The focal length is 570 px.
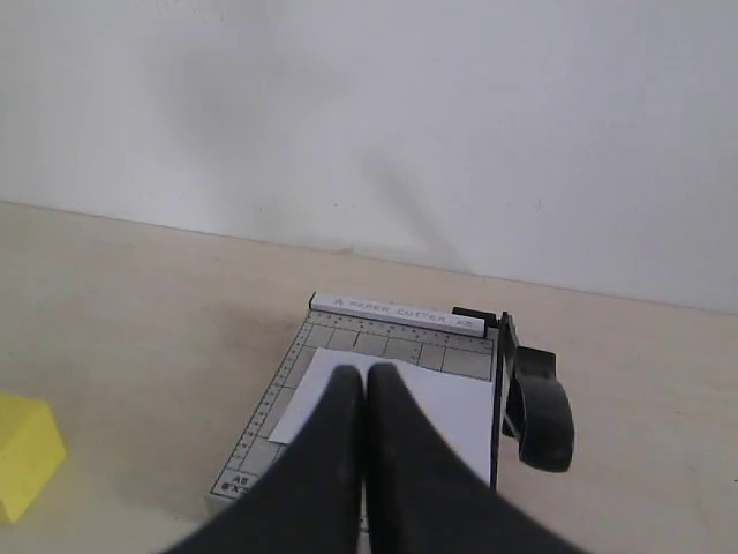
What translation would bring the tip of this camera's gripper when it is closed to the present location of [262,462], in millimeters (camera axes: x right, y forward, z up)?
(-72, 273, -112)

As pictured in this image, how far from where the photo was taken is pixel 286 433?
414 mm

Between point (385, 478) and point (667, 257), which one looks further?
point (667, 257)

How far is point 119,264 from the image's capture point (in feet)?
2.239

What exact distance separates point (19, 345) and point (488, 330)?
44.8 cm

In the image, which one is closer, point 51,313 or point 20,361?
point 20,361

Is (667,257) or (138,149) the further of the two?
(138,149)

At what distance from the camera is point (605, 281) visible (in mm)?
615

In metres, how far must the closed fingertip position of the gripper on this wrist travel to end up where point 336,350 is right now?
0.377

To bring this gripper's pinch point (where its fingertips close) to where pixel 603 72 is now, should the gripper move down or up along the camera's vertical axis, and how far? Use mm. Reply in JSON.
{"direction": "up", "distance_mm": 192}

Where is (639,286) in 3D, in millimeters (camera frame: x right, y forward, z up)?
(289, 608, -35)

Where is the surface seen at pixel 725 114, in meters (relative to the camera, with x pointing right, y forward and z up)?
(0.310, 0.495, 0.120)

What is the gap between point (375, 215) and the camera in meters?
0.655

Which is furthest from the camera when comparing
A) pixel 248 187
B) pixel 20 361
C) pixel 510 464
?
pixel 248 187

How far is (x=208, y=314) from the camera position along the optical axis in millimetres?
597

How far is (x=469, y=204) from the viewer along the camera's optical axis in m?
0.613

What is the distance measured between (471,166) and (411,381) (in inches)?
9.59

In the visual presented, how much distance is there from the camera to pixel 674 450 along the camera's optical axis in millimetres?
447

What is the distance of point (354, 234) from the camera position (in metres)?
0.679

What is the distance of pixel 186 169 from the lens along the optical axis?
2.290 ft

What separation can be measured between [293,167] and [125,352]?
0.264 meters

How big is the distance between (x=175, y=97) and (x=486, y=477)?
0.514 m

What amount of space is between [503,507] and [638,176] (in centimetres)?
54.4

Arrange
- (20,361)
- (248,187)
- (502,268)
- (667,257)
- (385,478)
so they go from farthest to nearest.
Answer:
(248,187) → (502,268) → (667,257) → (20,361) → (385,478)

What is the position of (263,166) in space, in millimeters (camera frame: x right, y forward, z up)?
(-121, 664, 101)

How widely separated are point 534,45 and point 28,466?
20.55 inches

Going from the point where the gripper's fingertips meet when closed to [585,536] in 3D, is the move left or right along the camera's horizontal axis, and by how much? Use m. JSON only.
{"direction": "right", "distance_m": 0.148}
